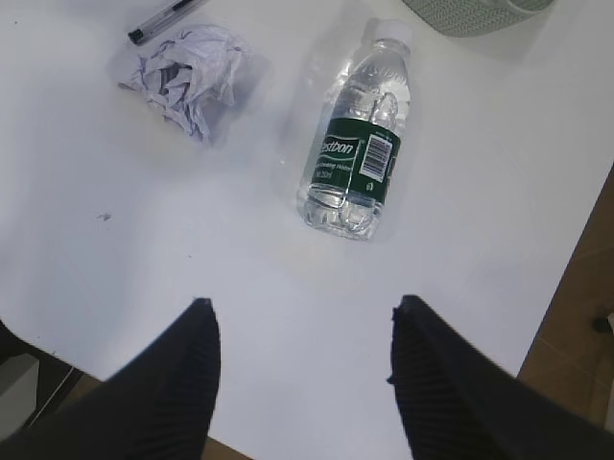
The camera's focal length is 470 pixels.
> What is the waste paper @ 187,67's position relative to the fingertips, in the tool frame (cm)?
left: 7.3 centimeters, up: 3.1 centimeters, forward: 23.1 centimeters
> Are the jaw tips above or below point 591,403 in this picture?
above
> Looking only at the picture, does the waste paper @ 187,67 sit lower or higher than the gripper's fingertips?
higher
